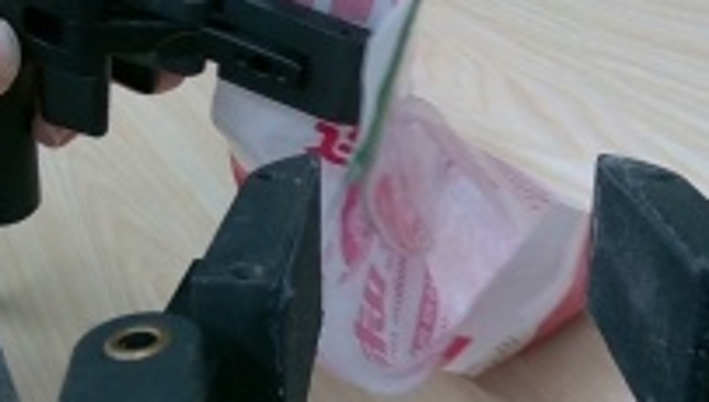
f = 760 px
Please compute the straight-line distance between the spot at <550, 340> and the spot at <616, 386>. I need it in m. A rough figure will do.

0.03

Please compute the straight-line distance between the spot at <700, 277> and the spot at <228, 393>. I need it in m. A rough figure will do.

0.05

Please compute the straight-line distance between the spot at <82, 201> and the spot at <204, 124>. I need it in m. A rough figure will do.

0.07

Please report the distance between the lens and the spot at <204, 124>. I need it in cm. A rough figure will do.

42

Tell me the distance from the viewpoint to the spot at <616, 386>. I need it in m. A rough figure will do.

0.24

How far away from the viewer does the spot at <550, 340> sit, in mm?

259

